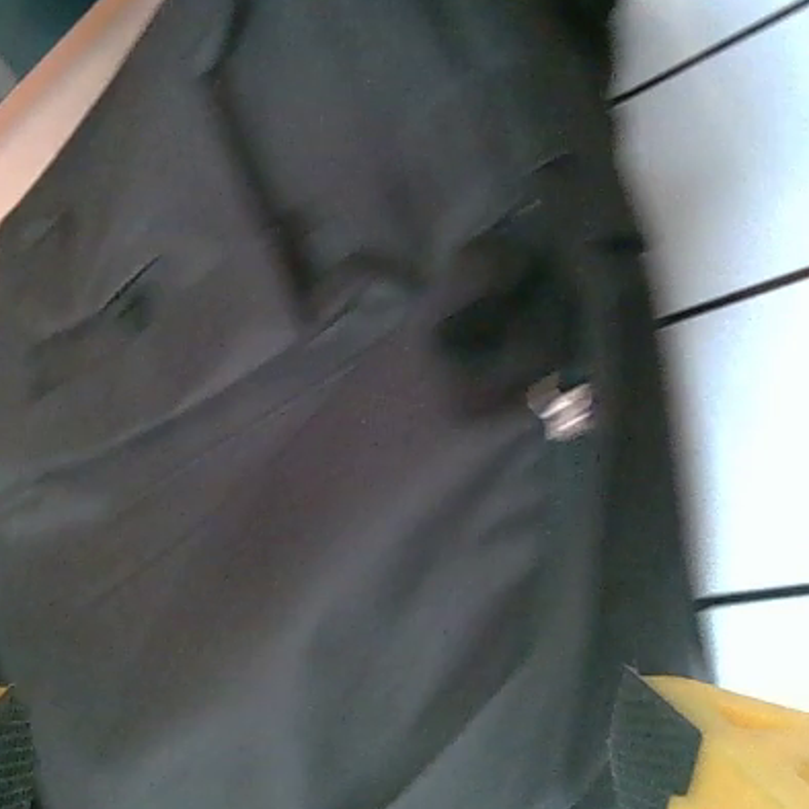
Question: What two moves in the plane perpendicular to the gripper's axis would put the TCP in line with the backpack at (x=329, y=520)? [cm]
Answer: 0.5cm to the right / 6.6cm down

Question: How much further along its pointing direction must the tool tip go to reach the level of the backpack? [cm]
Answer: 14.3cm

